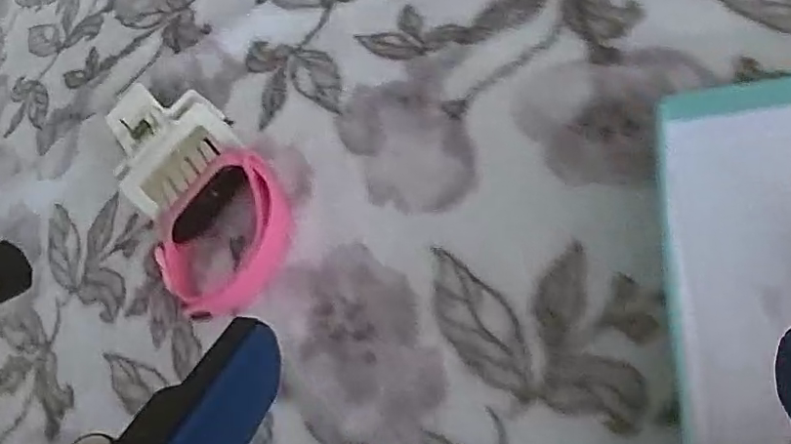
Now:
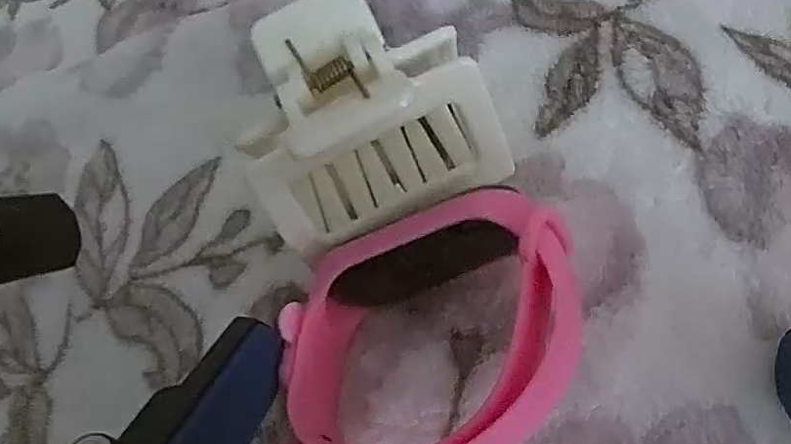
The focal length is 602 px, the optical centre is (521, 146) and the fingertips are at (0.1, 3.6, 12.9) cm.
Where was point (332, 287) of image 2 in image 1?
[172, 234]
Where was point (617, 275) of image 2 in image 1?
[300, 190]
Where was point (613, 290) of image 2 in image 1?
[298, 198]
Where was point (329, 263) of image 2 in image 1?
[167, 221]
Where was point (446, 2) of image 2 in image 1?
[212, 70]
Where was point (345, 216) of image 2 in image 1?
[168, 194]
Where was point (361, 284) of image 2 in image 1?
[183, 228]
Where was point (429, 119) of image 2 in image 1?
[194, 137]
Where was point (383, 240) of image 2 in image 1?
[184, 203]
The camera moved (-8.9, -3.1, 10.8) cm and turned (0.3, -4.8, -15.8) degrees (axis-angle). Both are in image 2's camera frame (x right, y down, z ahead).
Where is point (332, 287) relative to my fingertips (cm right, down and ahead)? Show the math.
Match in image 1: (172, 234)
Lens distortion: too large to triangulate
Depth ~ 11.3 cm
Right of the camera ~ -3.8 cm
Down from the camera ~ 2.8 cm
From the fingertips = (right, down, depth) - fingertips = (-3.8, 2.8, 11.3) - (0.1, 3.6, 12.9) = (-3.9, -0.8, -1.6) cm
Between the fingers? maybe
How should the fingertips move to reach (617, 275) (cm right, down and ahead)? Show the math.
Match in image 1: (300, 190)
Lens distortion: small
With the camera's turn undone = (300, 190) rotated by (-0.3, 4.8, 15.8) degrees = (351, 139)
Disparity in x = 351 - 617 = -266 px
Pixels from centre = 351 - 521 = -170 px
Depth = (focal length * move right - pixels from centre * move ahead) / disparity = (602 * (-8.9) - (-170) * 10.8) / (-266) = (-5357.8 - (-1836)) / (-266) = -3521.8 / (-266) = 13.2 cm
Right of the camera = (x - centre x) * depth / focal length = (617 - 521) * 13.2 / 602 = 2.1 cm
Down from the camera = (y - centre y) * depth / focal length = (275 - 146) * 13.2 / 602 = 2.8 cm
From the fingertips = (right, down, depth) - fingertips = (2.1, 2.8, 13.2) - (0.1, 3.6, 12.9) = (2.0, -0.8, 0.3) cm
Between the fingers? maybe
